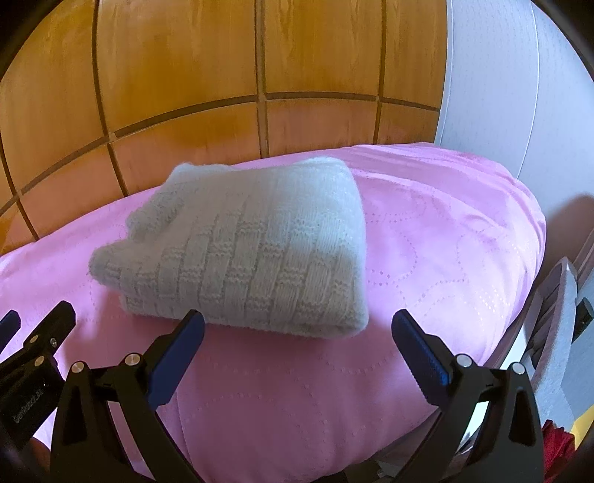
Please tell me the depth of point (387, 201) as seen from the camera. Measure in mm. 361 mm
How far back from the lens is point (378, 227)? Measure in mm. 306 mm
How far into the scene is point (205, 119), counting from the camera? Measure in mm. 436 mm
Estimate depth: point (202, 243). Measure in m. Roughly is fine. 0.16 m
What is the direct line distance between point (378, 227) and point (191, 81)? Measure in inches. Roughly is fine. 19 in
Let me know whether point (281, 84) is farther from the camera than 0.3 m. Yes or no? yes
